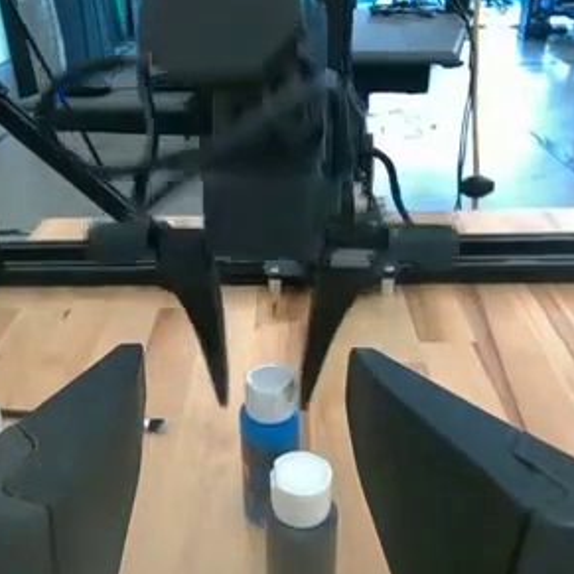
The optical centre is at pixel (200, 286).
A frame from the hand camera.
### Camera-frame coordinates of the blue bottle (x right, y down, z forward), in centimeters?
(4.1, 6.0, 33.3)

